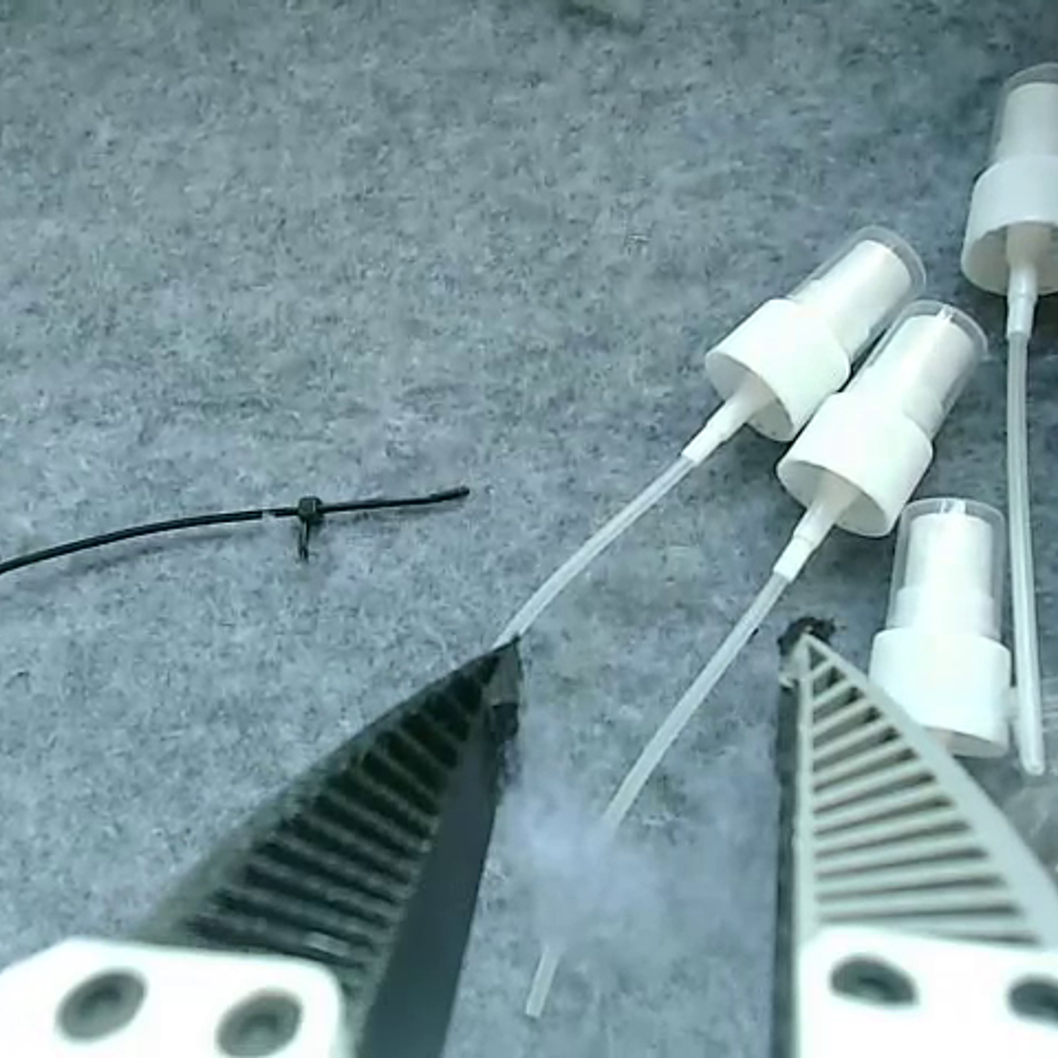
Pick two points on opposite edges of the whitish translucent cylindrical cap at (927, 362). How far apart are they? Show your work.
Real size ≈ 1.7 cm
Edges: (885, 335), (963, 385)
Size in pixels = √((963 - 885)² + (385 - 335)²) = 93 px
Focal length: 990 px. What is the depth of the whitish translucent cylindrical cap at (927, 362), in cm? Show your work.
Depth = focal length × real size / size in pixels = 990 × 1.7 / 93 = 18.1 cm
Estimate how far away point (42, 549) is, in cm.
22.6
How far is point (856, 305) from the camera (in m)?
0.188
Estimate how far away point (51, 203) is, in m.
0.258
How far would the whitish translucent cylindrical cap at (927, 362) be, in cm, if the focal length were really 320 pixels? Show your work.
Depth = focal length × real size / size in pixels = 320 × 1.7 / 93 = 5.8 cm
